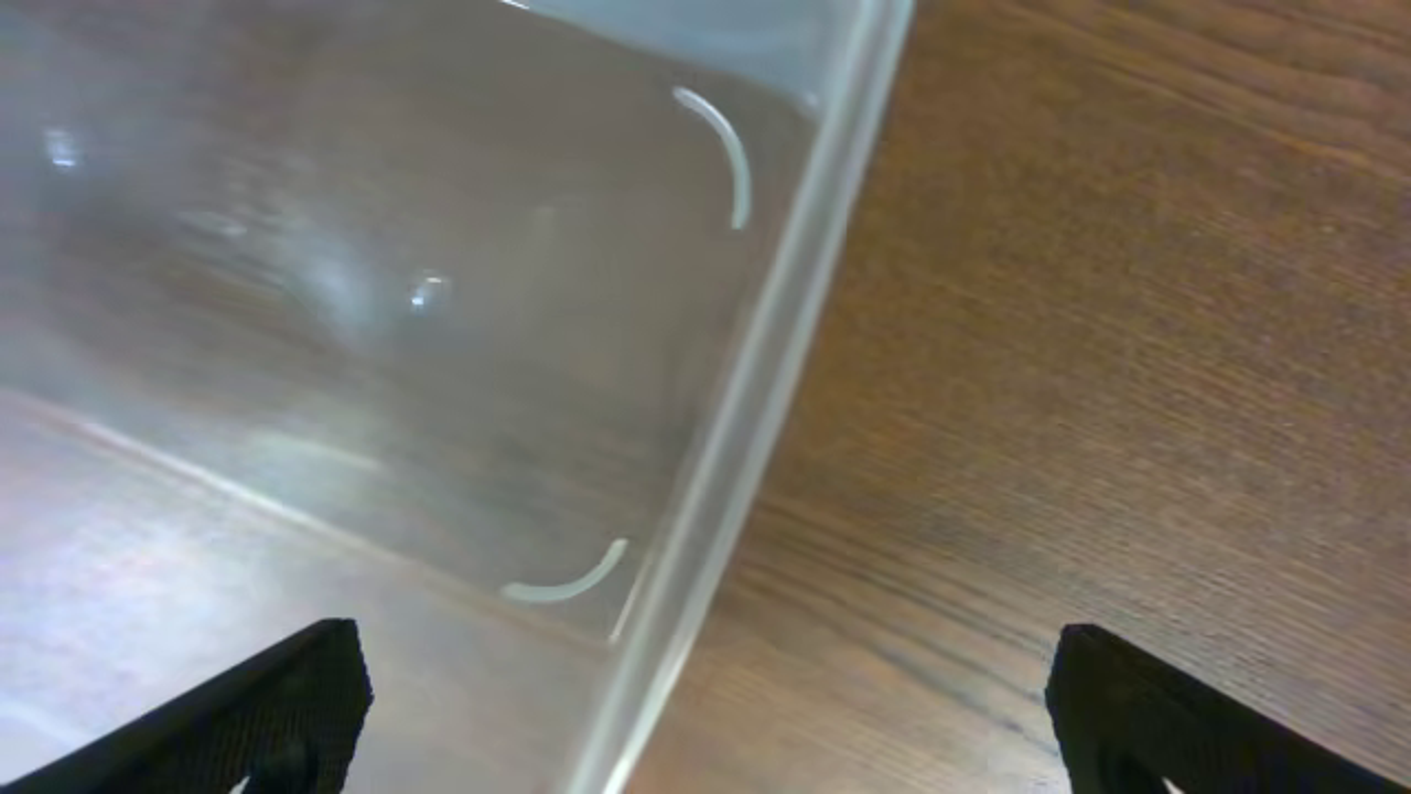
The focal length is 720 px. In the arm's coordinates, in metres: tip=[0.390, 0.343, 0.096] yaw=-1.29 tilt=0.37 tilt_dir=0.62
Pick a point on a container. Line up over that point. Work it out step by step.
Container: pixel (419, 234)
Spot straight below the gripper: (748, 491)
Gap right in the image ≈ -0.093 m
Gap up in the image ≈ 0.070 m
Image right, in the arm's axes = (cos(yaw), sin(yaw)) = (cos(-1.29), sin(-1.29)) = (0.277, -0.961)
Image up, in the arm's axes = (-sin(yaw), cos(yaw)) = (0.961, 0.277)
Move = gap right × image right + gap up × image up = -0.093 × (0.277, -0.961) + 0.070 × (0.961, 0.277) = (0.042, 0.109) m
New position = tip + move = (0.390, 0.343) + (0.042, 0.109) = (0.432, 0.452) m
Distance to move = √(0.042² + 0.109²) = 0.117 m
Lined up to begin with (within 0.02 m)? 0.117 ≥ 0.02, so no
